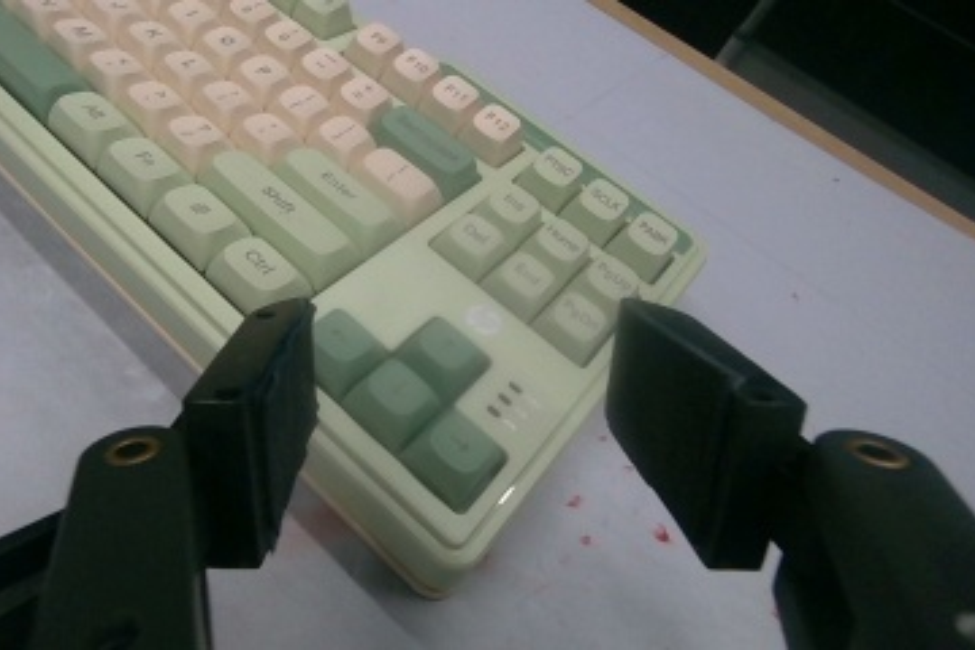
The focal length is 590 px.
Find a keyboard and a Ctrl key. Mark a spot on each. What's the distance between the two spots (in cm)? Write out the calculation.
Keyboard: pixel (258, 155), depth ≈ 17.7 cm
Ctrl key: pixel (250, 274), depth ≈ 14.6 cm
Gap in the image plane ≈ 3.9 cm
Depth gap = 17.7 - 14.6 = 3.1 cm
Straight-line distance = sqrt(gap in the image plane^2 + depth gap^2) = sqrt(3.9^2 + 3.1^2) = 5.0 cm
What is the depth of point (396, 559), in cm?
13.5
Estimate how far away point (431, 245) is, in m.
0.18
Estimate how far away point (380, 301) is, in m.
0.16
